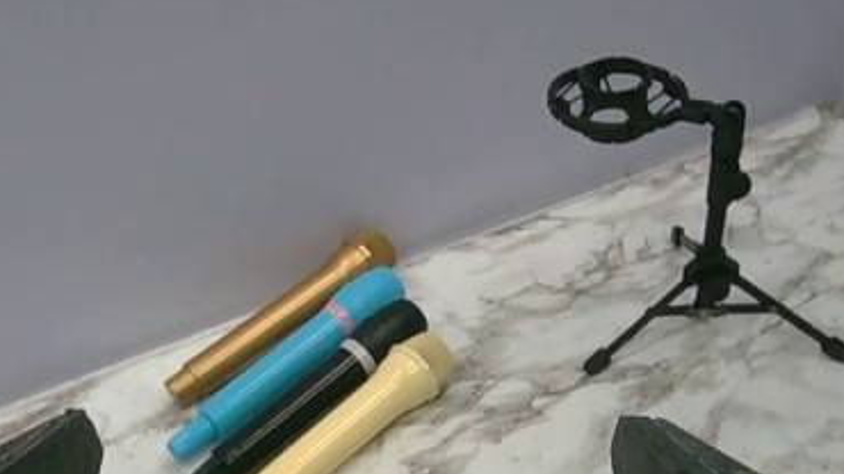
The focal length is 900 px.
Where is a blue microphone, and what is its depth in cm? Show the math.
Location: (238, 404)
Edges: (172, 455), (395, 274)
Span in the image = sqrt((395 - 172)**2 + (455 - 274)**2) = 287 px
Physical span ~ 23.3 cm
Depth = focal length * physical span / span in the image = 900 * 23.3 / 287 = 73.1 cm
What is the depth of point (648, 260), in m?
0.798
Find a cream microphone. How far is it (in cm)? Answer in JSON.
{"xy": [416, 370], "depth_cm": 66.6}
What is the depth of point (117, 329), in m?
0.755
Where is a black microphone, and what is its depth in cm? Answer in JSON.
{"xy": [247, 450], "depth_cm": 64.3}
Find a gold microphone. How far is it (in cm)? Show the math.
Location: (217, 365)
Edges: (170, 394), (387, 240)
Span in the image = sqrt((387 - 170)**2 + (394 - 240)**2) = 266 px
Physical span ~ 23.0 cm
Depth = focal length * physical span / span in the image = 900 * 23.0 / 266 = 77.8 cm
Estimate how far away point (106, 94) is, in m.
0.636
